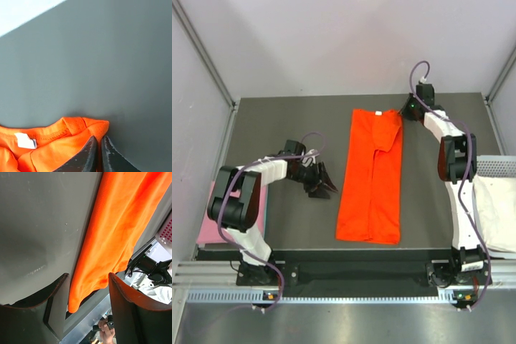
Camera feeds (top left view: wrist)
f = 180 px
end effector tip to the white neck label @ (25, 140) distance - 9.0 centimetres
